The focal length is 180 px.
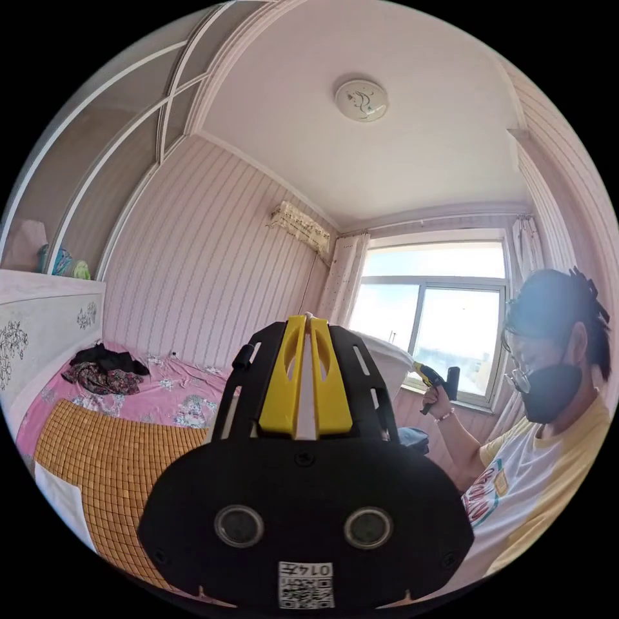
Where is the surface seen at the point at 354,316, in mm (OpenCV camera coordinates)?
(609, 8, 2620)

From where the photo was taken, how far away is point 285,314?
93.92 inches

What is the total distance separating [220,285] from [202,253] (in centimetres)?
40.4

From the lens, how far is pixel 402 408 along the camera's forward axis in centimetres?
157.6

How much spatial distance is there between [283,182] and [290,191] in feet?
0.595

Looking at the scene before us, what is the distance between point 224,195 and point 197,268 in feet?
2.965

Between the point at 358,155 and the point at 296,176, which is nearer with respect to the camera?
the point at 358,155

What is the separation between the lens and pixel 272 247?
2167 mm

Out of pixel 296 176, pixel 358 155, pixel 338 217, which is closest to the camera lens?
pixel 358 155

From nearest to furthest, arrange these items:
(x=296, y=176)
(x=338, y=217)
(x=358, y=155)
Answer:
(x=358, y=155), (x=296, y=176), (x=338, y=217)

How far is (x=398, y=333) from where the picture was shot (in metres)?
2.099

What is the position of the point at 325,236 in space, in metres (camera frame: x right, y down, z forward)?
(0.190, -1.149, 2.493)

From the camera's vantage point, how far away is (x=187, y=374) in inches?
52.47

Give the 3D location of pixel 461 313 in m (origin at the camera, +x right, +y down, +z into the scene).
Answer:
(1.664, -0.030, 1.612)

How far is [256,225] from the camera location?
1.982m

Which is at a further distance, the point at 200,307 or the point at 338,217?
the point at 338,217

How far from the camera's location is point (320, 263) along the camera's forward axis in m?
2.744

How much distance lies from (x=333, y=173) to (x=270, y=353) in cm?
241.9

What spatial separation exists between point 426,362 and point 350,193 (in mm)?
2298

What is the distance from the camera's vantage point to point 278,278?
228.9 cm

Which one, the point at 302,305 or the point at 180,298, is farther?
the point at 302,305

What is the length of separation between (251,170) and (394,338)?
2.815m

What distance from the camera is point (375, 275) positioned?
2.615 metres
